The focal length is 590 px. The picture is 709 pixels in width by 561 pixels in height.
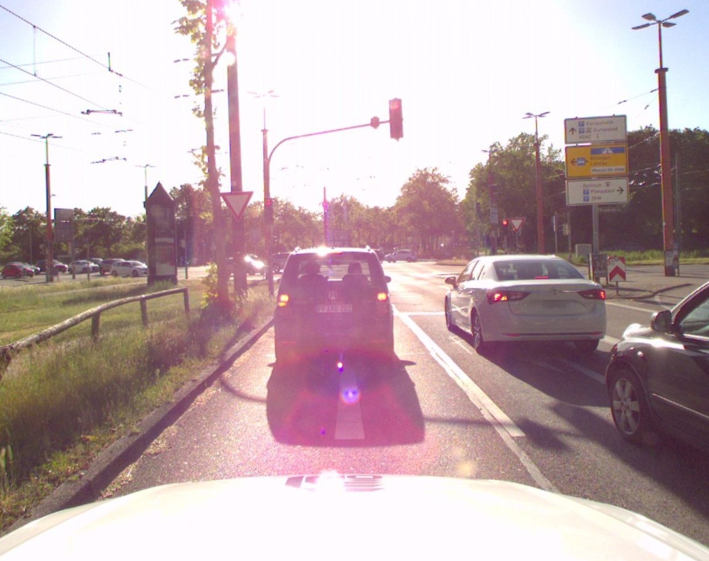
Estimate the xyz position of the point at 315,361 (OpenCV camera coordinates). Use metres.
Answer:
(-0.59, 1.13, 8.42)

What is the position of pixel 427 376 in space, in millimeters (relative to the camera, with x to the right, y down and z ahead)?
(862, 1146, 7332)

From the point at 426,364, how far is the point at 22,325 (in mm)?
9729

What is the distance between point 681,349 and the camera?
4219 millimetres

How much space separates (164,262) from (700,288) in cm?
2832

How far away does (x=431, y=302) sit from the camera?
18.2 metres

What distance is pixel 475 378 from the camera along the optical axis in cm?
725

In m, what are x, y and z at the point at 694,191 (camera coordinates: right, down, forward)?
(33.64, -8.87, 60.60)

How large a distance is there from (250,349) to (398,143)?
9.40 m

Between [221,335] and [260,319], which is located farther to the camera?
[260,319]

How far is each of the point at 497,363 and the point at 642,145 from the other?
66012 millimetres

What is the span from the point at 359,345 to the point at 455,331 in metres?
3.57

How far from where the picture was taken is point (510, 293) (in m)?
8.44

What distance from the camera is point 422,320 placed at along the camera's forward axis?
13.1 meters

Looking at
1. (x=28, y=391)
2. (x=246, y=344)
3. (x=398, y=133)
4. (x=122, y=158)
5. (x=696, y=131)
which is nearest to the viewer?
(x=28, y=391)

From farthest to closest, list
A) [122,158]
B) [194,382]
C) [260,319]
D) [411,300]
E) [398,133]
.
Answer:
1. [122,158]
2. [411,300]
3. [398,133]
4. [260,319]
5. [194,382]

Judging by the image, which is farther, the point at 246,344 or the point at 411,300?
the point at 411,300

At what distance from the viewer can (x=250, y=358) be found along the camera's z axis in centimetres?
876

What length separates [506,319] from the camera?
8347mm

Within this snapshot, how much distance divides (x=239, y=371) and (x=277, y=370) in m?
0.50

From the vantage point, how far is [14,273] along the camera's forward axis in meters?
61.4

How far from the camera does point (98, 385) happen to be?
19.8 feet

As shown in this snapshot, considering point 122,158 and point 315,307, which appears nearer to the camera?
point 315,307
